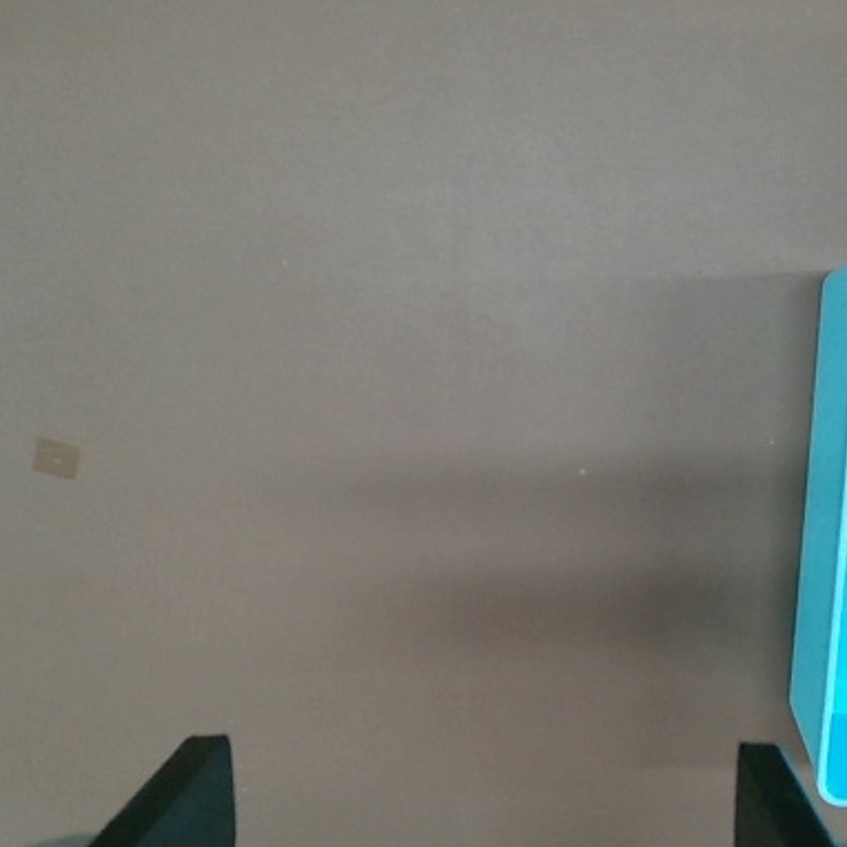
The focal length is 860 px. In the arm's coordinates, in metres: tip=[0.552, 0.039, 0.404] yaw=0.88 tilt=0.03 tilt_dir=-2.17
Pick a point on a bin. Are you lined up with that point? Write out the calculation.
Bin: pixel (810, 584)
Where the gripper would land: (542, 469)
Offset right in the picture ≈ 0.170 m
Offset up in the picture ≈ -0.070 m
Picture right, in the arm's axes = (cos(yaw), sin(yaw)) = (cos(0.88), sin(0.88)) = (0.637, 0.771)
Picture up, in the arm's axes = (-sin(yaw), cos(yaw)) = (-0.771, 0.637)
Move = offset right · picture right + offset up · picture up = 0.170 · (0.637, 0.771) + (-0.070) · (-0.771, 0.637) = (0.162, 0.086) m
New position = tip + move = (0.552, 0.039) + (0.162, 0.086) = (0.714, 0.125) m
Length of the move = √(0.162² + 0.086²) = 0.183 m
Lined up (within 0.02 m)? 0.183 ≥ 0.02, so no
